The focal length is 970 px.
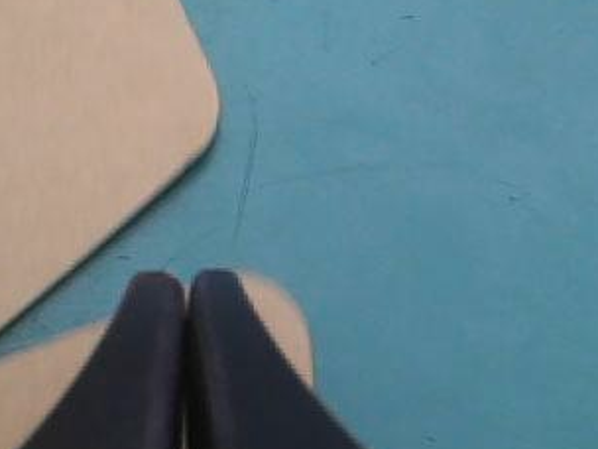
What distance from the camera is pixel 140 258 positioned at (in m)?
0.28

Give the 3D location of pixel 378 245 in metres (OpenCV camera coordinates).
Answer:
(0.023, 0.006, 0.291)

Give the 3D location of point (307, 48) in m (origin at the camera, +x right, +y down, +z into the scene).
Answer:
(0.003, -0.055, 0.303)

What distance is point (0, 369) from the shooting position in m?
0.27

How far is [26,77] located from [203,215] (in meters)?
0.07

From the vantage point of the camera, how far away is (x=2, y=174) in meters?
0.28

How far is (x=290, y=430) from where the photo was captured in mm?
87

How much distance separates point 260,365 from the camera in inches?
3.84

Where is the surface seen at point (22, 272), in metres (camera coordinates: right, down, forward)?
(-0.079, 0.014, 0.276)

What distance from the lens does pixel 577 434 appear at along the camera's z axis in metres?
0.29

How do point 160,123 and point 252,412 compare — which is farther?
point 160,123

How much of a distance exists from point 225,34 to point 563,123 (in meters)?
0.11

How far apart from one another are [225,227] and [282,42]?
0.06m

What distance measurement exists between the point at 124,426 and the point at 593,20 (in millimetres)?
267

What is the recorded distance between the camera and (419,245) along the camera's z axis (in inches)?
11.53

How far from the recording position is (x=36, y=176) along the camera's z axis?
0.28 metres

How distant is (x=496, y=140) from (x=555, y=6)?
5.0 cm

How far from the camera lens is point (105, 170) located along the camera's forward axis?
286 millimetres

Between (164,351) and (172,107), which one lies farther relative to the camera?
(172,107)

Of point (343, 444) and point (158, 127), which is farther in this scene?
point (158, 127)

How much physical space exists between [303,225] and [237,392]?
0.20m
